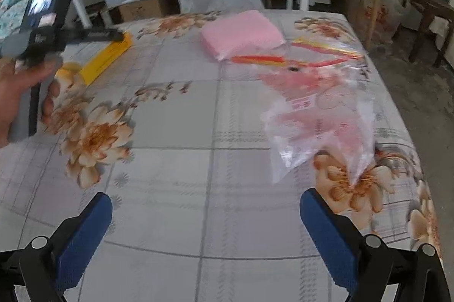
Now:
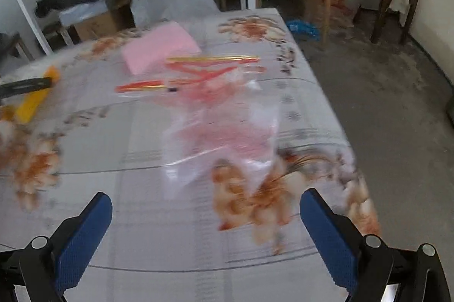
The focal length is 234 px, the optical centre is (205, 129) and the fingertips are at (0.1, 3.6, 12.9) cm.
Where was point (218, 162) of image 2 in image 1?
[320, 149]
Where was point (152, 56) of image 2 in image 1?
[235, 40]
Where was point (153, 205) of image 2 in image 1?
[253, 189]
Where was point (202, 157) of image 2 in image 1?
[310, 142]
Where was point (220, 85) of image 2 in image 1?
[328, 75]
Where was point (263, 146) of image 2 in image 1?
[366, 136]
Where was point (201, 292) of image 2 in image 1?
[303, 280]
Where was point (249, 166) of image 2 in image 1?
[354, 155]
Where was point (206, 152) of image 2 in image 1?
[313, 138]
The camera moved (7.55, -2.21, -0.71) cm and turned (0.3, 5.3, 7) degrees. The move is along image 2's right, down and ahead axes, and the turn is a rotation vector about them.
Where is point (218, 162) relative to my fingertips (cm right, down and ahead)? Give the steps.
In image 1: (320, 149)
Lens distortion: too large to triangulate
Depth ≈ 21.7 cm
Right of the camera = (x - centre x) × depth / focal length = (218 - 205) × 21.7 / 234 = 1.2 cm
Down from the camera = (y - centre y) × depth / focal length = (162 - 129) × 21.7 / 234 = 3.1 cm
Offset = (right, down, depth) - fingertips = (1.2, 3.1, 21.7) - (0.1, 3.6, 12.9) = (1.1, -0.5, 8.8) cm
Would the fingertips close on that exact spot? no
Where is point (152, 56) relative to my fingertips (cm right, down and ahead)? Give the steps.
In image 1: (235, 40)
Lens distortion: too large to triangulate
Depth ≈ 30.3 cm
Right of the camera ≈ -7.3 cm
Down from the camera ≈ -10.0 cm
Offset = (right, down, depth) - fingertips = (-7.3, -10.0, 30.3) - (0.1, 3.6, 12.9) = (-7.4, -13.6, 17.4) cm
Would the fingertips close on that exact spot? no
